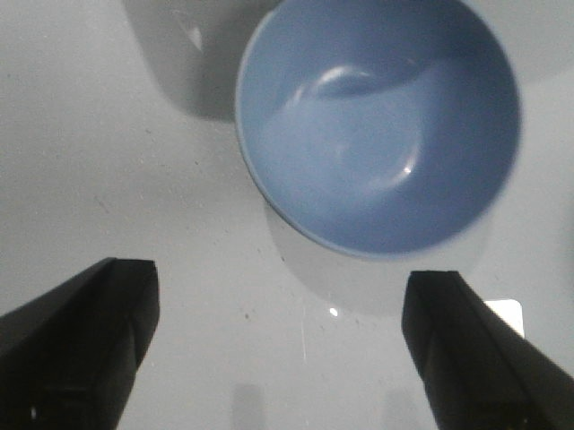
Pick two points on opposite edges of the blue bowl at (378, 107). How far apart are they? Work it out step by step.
True size ≈ 13.3 cm
Edges: (238, 128), (518, 128)
Apparent size = 518 - 238 = 280 px
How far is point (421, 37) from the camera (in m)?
0.23
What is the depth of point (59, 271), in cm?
24.9
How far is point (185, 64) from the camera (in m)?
0.26
